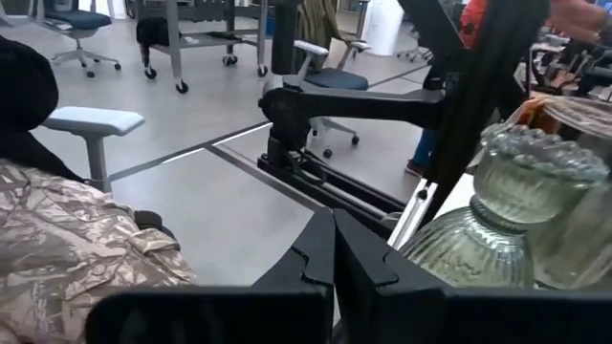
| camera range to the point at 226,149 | 7.6 feet |
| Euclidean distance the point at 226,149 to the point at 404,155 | 4.6 feet |
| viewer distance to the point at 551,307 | 0.1 feet |
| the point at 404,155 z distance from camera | 8.2 feet |
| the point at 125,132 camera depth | 2.4 feet |
